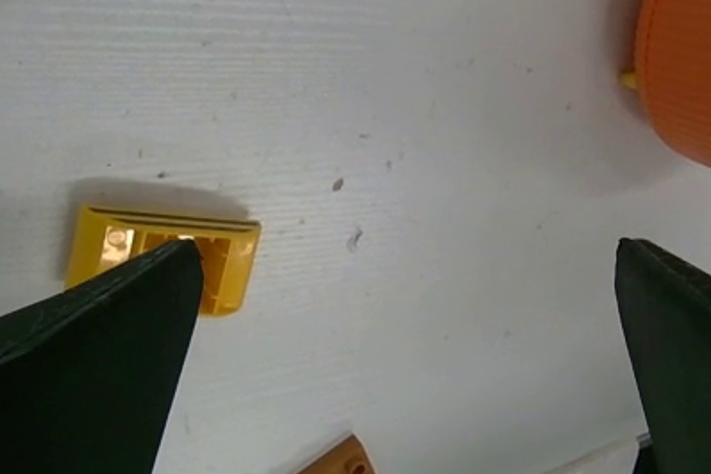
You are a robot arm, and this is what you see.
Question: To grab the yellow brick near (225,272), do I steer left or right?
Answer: left

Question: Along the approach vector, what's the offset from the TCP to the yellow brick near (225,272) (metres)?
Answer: 0.048

